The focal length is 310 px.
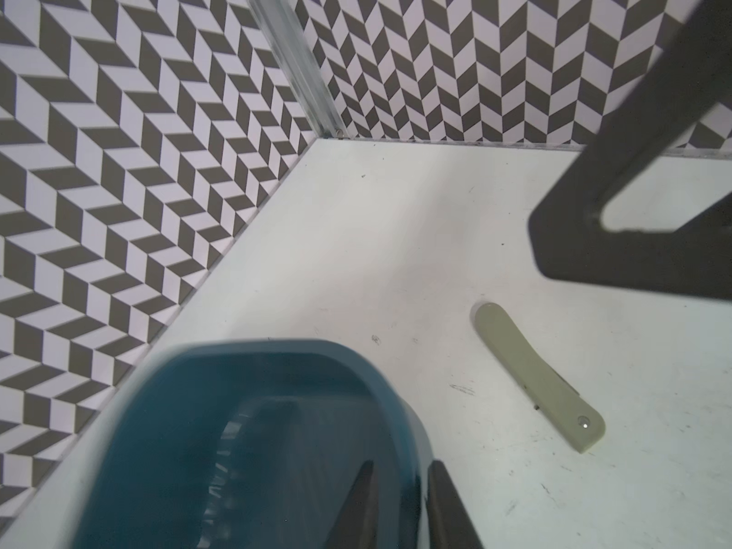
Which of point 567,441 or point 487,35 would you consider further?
point 487,35

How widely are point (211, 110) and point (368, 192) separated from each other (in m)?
0.201

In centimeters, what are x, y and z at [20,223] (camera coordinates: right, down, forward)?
(-28.0, -3.8, 27.1)

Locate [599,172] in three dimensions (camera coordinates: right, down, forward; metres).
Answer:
(0.046, -0.019, 0.059)

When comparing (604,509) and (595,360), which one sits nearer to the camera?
(604,509)

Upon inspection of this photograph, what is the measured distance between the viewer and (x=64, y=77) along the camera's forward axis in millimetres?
273

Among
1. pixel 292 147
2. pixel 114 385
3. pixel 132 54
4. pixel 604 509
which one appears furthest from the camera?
pixel 292 147

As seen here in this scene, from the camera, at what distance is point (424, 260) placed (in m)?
0.255

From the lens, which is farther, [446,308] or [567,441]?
[446,308]

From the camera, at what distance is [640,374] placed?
155 millimetres

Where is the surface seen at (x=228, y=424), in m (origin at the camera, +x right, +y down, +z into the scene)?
(-0.094, 0.097, 0.213)

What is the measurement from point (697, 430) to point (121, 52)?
1.579 feet

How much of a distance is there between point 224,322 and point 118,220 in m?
0.145

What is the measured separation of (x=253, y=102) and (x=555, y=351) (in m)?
0.413

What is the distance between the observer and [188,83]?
34.0 centimetres

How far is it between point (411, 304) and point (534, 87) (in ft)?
0.862

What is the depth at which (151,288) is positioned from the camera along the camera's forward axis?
0.354 m

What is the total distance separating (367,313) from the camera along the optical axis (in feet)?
0.815

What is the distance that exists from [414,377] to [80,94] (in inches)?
13.82

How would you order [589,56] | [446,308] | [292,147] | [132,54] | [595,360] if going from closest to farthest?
[595,360]
[446,308]
[589,56]
[132,54]
[292,147]

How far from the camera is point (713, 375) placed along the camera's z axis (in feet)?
0.472

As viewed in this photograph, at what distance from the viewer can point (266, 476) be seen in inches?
7.82

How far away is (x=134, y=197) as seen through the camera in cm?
32.5
